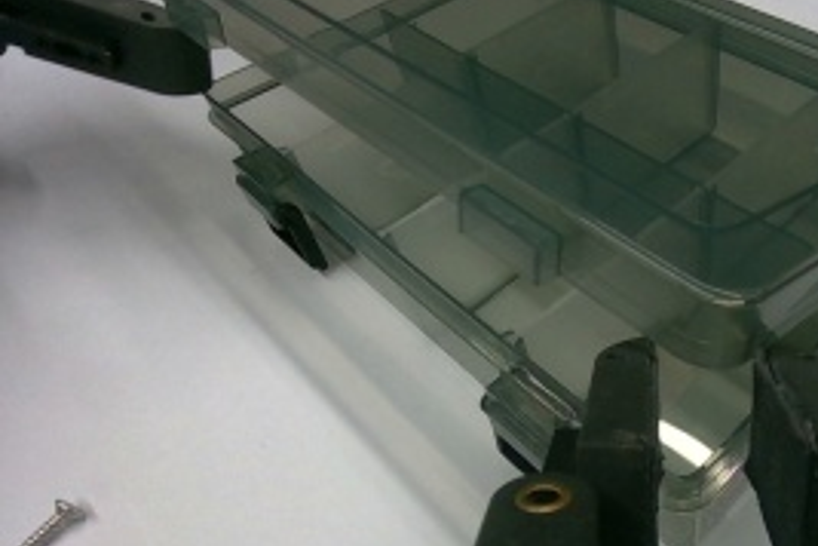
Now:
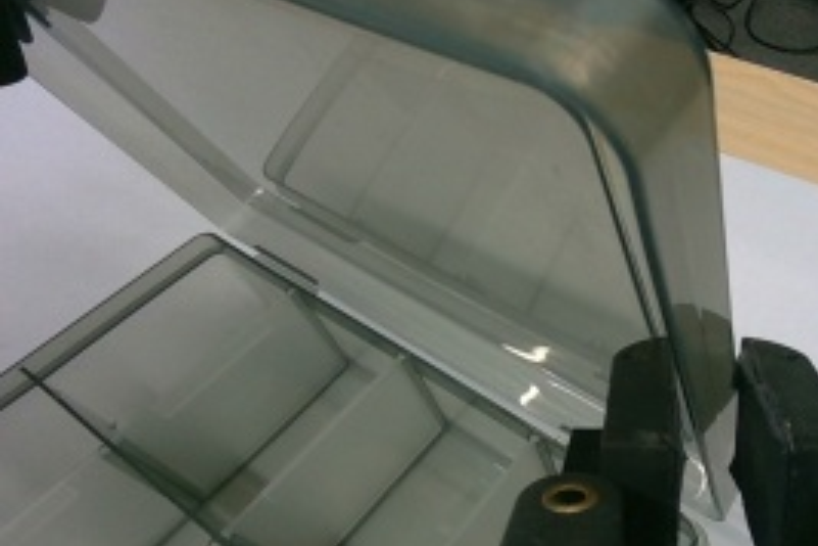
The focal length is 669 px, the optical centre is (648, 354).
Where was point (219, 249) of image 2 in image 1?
out of view
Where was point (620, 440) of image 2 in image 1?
on the gripper
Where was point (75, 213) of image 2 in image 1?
out of view
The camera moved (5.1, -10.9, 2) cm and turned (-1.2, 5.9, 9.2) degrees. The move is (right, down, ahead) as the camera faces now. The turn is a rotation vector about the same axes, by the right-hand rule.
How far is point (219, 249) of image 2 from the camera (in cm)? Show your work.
Match in image 1: out of view, so can't triangulate
Estimated depth ≈ 22.4 cm
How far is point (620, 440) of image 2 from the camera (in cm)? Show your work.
Match in image 1: it moves with the camera, so can't triangulate
Estimated depth ≈ 7.6 cm
